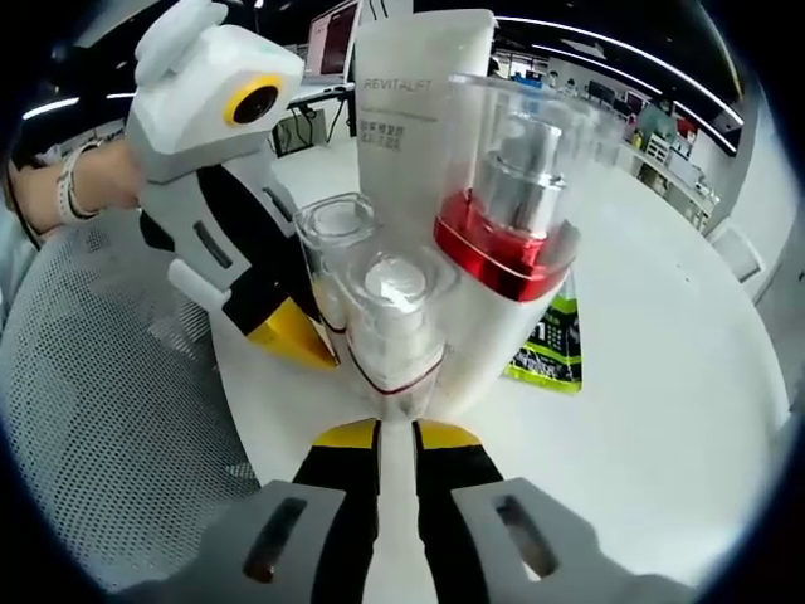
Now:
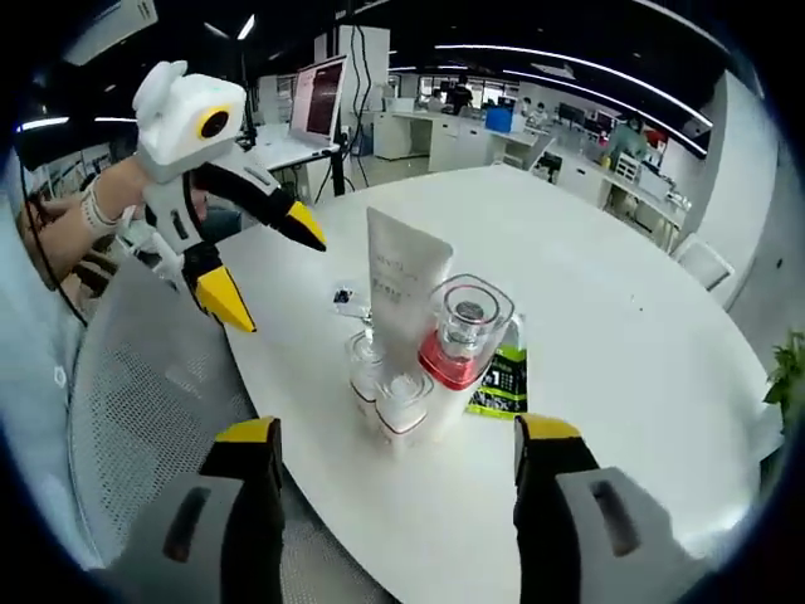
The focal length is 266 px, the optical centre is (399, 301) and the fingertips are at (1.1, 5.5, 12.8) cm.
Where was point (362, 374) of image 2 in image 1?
[322, 271]
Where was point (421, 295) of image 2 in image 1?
[438, 113]
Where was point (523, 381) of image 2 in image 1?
[575, 340]
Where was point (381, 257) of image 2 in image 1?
[372, 80]
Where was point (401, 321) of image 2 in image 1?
[406, 177]
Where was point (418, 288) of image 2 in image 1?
[432, 103]
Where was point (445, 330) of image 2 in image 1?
[493, 156]
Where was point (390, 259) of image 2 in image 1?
[385, 78]
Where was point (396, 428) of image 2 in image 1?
[384, 381]
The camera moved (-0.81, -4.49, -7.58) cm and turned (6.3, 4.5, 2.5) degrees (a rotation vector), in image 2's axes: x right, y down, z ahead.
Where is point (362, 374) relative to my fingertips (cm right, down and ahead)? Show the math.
Same point in image 1: (322, 271)
Lens distortion: small
Corrected for the turn = (322, 271) rotated by (-6.3, -4.5, -2.5) degrees = (299, 304)
Disparity in y = 304 - 374 = -70 px
Pixels from centre = 304 - 301 = 3 px
Depth = (focal length × move down - pixels from centre × move ahead) / disparity = (266 × (-4.49) - 3 × (-7.58)) / (-70) = (-1194.34 - (-22.74)) / (-70) = -1171.6 / (-70) = 16.7 cm
Right of the camera = (x - centre x) × depth / focal length = (362 - 399) × 16.7 / 266 = -2.3 cm
Down from the camera = (y - centre y) × depth / focal length = (374 - 301) × 16.7 / 266 = 4.6 cm
From the fingertips = (right, down, depth) - fingertips = (-2.3, 4.6, 16.7) - (1.1, 5.5, 12.8) = (-3.4, -0.9, 3.9) cm
If I closed now, would that point be between the fingertips? no
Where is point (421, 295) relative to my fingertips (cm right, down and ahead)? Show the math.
Same point in image 1: (438, 113)
Lens distortion: too large to triangulate
Estimated depth ≈ 14.4 cm
Right of the camera = (x - centre x) × depth / focal length = (421 - 399) × 14.4 / 266 = 1.2 cm
Down from the camera = (y - centre y) × depth / focal length = (295 - 301) × 14.4 / 266 = -0.3 cm
From the fingertips = (right, down, depth) - fingertips = (1.2, -0.3, 14.4) - (1.1, 5.5, 12.8) = (0.1, -5.8, 1.6) cm
If I closed now, would that point be between the fingertips? no
